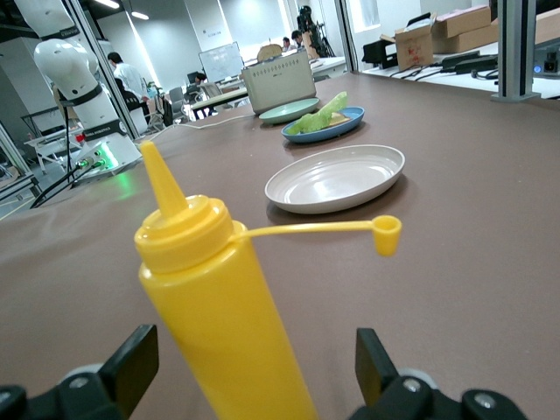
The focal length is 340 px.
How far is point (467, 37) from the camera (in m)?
1.353
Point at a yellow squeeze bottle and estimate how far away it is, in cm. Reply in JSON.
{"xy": [203, 280], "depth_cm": 12.1}
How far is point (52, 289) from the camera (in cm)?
45.4
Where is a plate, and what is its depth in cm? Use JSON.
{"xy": [335, 179], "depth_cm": 50.5}
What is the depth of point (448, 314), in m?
0.242
